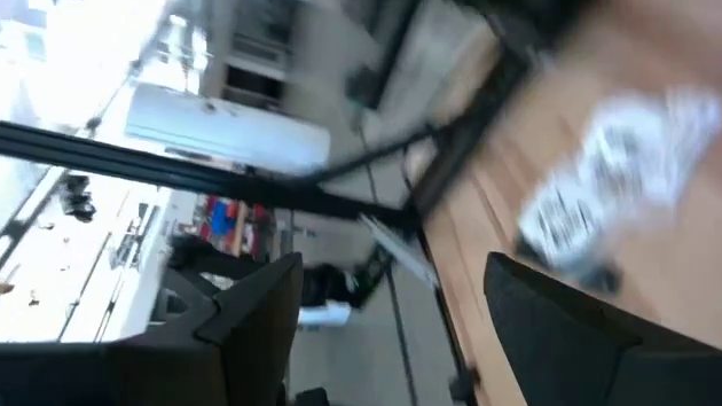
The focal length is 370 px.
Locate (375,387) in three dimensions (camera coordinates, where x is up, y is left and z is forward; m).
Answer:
(-1.190, -0.092, 2.393)

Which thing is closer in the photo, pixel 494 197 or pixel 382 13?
pixel 494 197

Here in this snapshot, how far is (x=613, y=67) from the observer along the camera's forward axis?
1.151 feet

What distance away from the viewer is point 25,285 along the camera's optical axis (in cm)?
345.9

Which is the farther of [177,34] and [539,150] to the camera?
[177,34]

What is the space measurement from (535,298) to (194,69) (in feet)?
17.572

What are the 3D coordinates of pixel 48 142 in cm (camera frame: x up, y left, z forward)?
(7.6, 39.5, 46.3)

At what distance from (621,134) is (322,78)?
4982 mm

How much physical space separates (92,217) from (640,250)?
4990 mm

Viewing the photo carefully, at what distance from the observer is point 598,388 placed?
0.062 metres

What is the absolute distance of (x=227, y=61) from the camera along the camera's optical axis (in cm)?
503.7

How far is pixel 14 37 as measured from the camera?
10.021 ft

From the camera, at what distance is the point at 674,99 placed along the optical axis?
0.951 ft

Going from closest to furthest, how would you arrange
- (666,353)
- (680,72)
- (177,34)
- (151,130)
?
1. (666,353)
2. (680,72)
3. (151,130)
4. (177,34)

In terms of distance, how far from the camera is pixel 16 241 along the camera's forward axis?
237.2 centimetres

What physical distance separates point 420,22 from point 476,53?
28.0 centimetres

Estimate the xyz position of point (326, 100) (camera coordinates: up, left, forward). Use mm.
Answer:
(1300, 445, 4718)

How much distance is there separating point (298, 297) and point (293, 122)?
435.5 centimetres

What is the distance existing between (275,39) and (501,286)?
557.5cm

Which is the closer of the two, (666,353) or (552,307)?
(666,353)

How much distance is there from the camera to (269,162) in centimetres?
426.5

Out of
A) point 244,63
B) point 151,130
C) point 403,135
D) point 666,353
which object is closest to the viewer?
point 666,353

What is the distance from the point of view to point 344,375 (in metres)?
2.888
